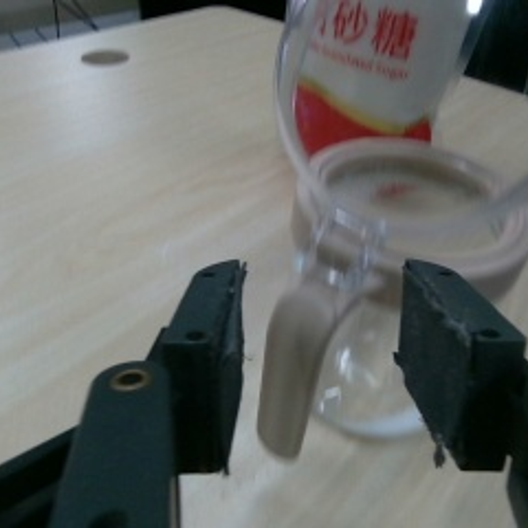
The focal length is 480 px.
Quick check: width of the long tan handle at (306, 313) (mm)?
Around 15 mm across.
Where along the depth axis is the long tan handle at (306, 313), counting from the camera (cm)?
The long tan handle at (306, 313) sits about 12.6 cm away.
